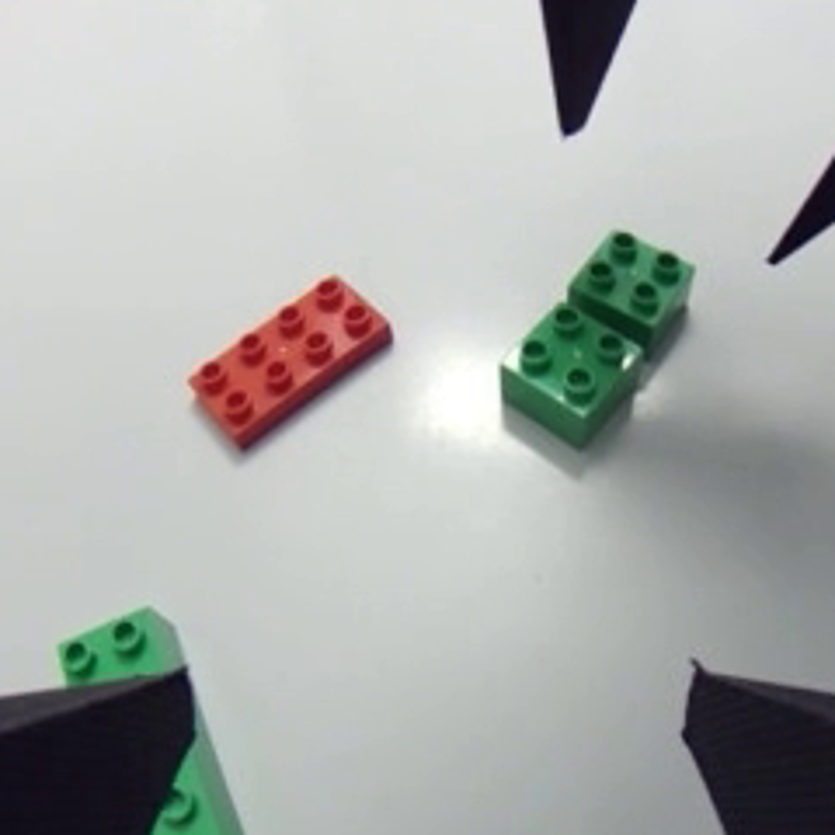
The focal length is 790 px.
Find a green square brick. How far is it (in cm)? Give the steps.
Position in the image: (575, 367)
Endpoints: (533, 417), (609, 331)
Apparent span = sqrt((609 - 533)^2 + (417 - 331)^2) = 115 px
Real span ≈ 3.5 cm
Distance = focal length * real span / apparent span = 790 * 3.5 / 115 = 24.0 cm
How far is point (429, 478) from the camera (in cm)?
23.6
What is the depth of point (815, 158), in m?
0.288
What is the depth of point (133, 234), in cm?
30.2
